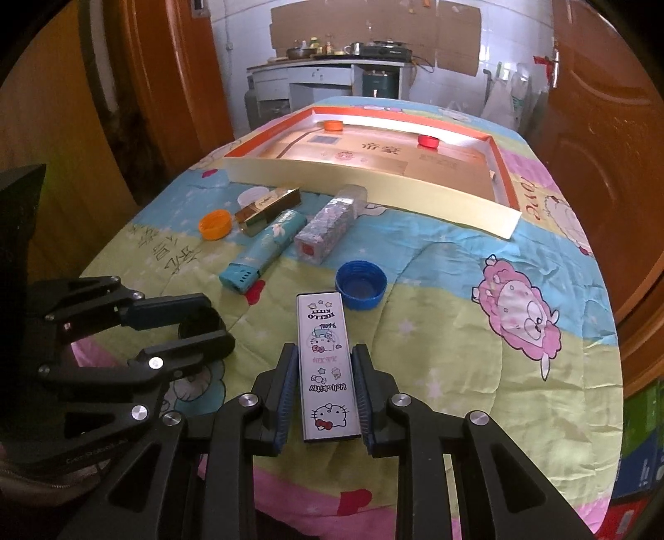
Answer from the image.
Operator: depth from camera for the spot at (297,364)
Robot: approximately 11.3 cm
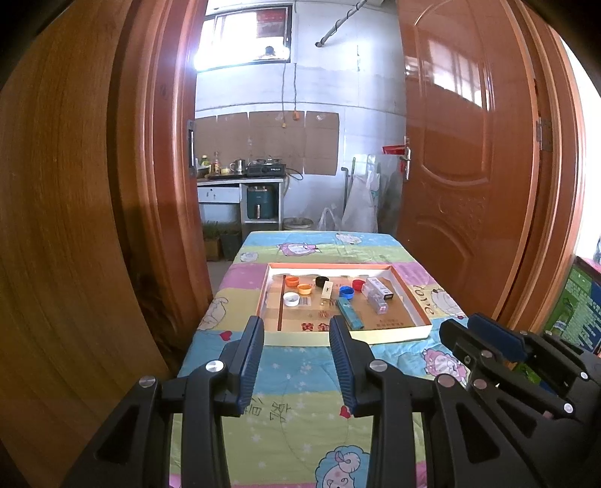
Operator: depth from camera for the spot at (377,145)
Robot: approximately 204.9 cm
